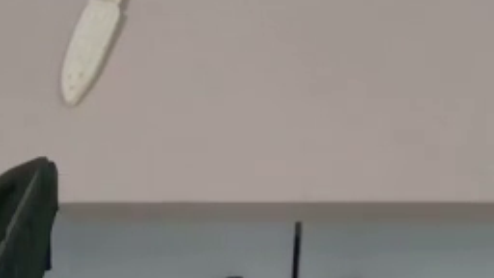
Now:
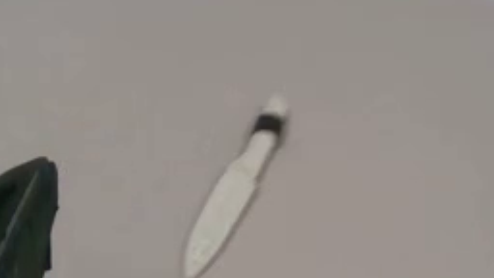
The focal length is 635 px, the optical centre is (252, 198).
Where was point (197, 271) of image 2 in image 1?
[77, 95]
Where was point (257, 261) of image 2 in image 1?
[139, 72]
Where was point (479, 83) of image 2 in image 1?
out of view
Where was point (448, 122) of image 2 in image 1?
out of view
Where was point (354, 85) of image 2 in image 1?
out of view
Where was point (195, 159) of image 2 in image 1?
[53, 3]
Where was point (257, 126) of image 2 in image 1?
out of view
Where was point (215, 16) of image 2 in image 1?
out of view
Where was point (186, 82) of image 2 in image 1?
out of view
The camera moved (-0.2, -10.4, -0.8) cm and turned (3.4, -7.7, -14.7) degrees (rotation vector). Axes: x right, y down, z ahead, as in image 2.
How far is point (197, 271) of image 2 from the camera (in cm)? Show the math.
Match in image 1: (77, 95)
Lens distortion: small
Without the rotation = (77, 95) rotated by (-3.4, 7.7, 14.7) degrees = (192, 106)
Shift in y = 106 - 271 = -165 px
Pixels from centre = 106 - 198 = -92 px
Depth = (focal length * move down - pixels from centre * move ahead) / shift = (635 * (-10.4) - (-92) * (-0.8)) / (-165) = (-6604 - 73.6) / (-165) = -6677.6 / (-165) = 40.5 cm
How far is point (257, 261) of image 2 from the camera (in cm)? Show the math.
Match in image 1: (139, 72)
Lens distortion: small
Without the rotation = (139, 72) rotated by (-3.4, 7.7, 14.7) degrees = (255, 98)
Shift in y = 98 - 261 = -163 px
Pixels from centre = 98 - 198 = -100 px
Depth = (focal length * move down - pixels from centre * move ahead) / shift = (635 * (-10.4) - (-100) * (-0.8)) / (-163) = (-6604 - 80) / (-163) = -6684 / (-163) = 41.0 cm
